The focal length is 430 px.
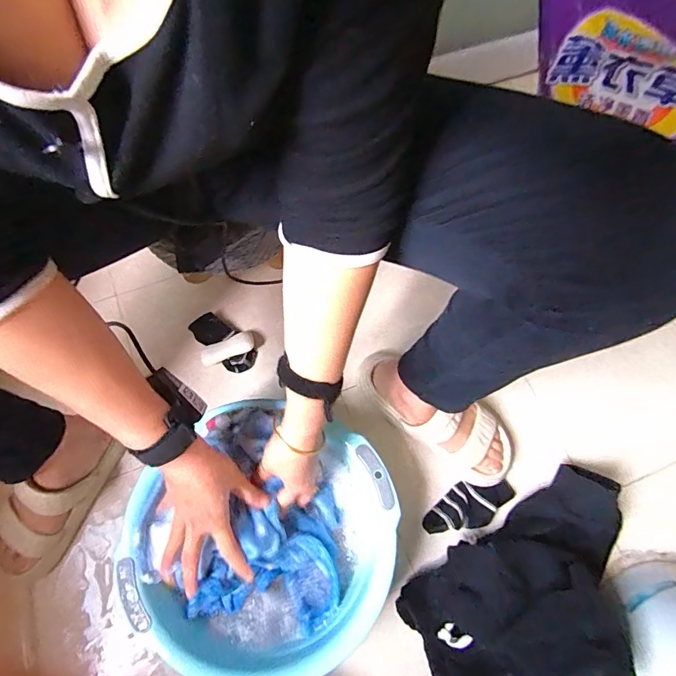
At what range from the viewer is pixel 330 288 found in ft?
1.12

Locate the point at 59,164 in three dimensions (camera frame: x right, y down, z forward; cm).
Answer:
(-14.6, -9.0, 22.2)

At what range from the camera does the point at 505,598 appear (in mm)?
498

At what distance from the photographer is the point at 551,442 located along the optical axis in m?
0.65

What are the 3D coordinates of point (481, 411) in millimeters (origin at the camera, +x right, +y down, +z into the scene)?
(209, 108, 626)

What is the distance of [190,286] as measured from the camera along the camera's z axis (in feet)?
2.29

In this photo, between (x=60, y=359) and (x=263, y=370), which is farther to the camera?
(x=263, y=370)

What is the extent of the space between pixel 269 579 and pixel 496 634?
0.889 ft

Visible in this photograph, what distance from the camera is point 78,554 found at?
555mm

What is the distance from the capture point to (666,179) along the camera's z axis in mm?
254

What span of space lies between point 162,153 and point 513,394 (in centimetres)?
60.8

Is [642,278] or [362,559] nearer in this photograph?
[642,278]

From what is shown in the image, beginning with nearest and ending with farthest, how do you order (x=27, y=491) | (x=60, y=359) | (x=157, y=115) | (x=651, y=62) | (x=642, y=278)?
(x=157, y=115), (x=642, y=278), (x=60, y=359), (x=27, y=491), (x=651, y=62)

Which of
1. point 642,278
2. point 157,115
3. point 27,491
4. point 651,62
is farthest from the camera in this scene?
point 651,62

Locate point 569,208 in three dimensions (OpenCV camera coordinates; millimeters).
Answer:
(143, -80, 275)

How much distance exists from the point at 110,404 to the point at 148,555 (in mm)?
248

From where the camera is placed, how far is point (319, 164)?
0.26m

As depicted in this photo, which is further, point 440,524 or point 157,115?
point 440,524

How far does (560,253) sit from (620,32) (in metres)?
0.49

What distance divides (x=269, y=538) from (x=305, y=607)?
0.13 meters

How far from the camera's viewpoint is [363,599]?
0.48 metres

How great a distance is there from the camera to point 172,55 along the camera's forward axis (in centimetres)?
19.3

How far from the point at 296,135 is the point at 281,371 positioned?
0.732 ft
